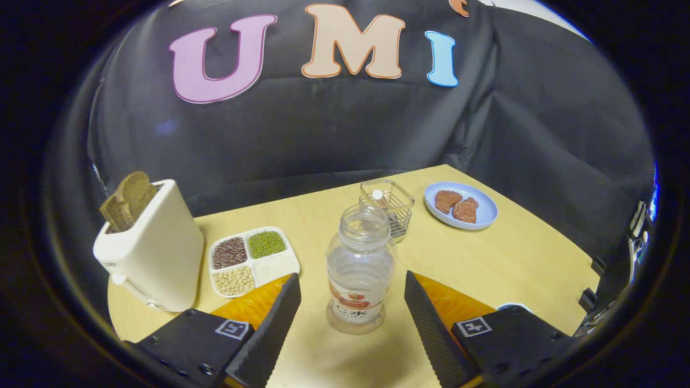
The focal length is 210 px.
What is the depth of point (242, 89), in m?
0.402
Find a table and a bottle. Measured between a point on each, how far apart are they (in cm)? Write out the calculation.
Table: pixel (517, 260), depth ~ 31.9 cm
Bottle: pixel (359, 266), depth ~ 15.1 cm
Difference across the image ~ 34.0 cm
Depth difference = 31.9 - 15.1 = 16.8 cm
Distance = sqrt(difference across the image**2 + depth difference**2) = sqrt(34.0**2 + 16.8**2) = 37.9 cm
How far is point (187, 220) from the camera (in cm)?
26.2
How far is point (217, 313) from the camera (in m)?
0.073
